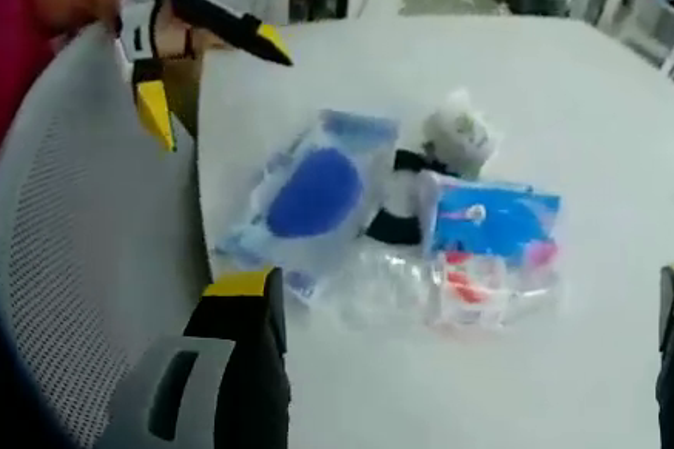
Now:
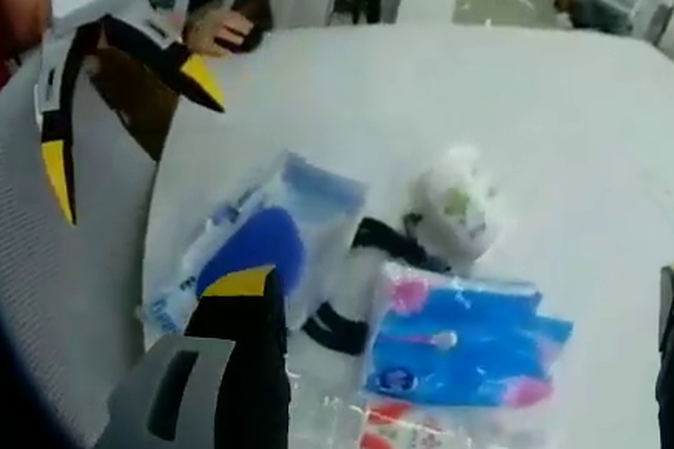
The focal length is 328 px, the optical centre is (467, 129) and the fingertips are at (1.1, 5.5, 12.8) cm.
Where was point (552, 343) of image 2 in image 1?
[548, 212]
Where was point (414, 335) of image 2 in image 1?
[455, 215]
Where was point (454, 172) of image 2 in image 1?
[458, 107]
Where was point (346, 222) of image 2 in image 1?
[387, 150]
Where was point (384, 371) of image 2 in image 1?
[441, 242]
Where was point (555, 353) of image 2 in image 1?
[552, 219]
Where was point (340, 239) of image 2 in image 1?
[384, 163]
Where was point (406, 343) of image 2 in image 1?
[452, 220]
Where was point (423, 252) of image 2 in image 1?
[444, 165]
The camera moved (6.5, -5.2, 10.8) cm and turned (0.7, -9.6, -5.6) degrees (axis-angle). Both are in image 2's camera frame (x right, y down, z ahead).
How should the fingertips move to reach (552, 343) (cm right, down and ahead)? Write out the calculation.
In image 1: (548, 212)
Lens distortion: too large to triangulate
Estimated depth ≈ 18.4 cm
Right of the camera ≈ 5.8 cm
Down from the camera ≈ 14.6 cm
From the fingertips = (right, down, depth) − fingertips = (5.8, 14.6, 18.4) − (1.1, 5.5, 12.8) = (4.7, 9.1, 5.6) cm
Is that point where the fingertips would close? no
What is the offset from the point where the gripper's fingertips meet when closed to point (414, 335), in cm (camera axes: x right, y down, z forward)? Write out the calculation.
In image 1: (455, 215)
Lens distortion: too large to triangulate
Estimated depth ≈ 17.0 cm
Right of the camera ≈ -3.3 cm
Down from the camera ≈ 12.6 cm
From the fingertips = (right, down, depth) − fingertips = (-3.3, 12.6, 17.0) − (1.1, 5.5, 12.8) = (-4.4, 7.1, 4.2) cm
Is that point where the fingertips would close? no
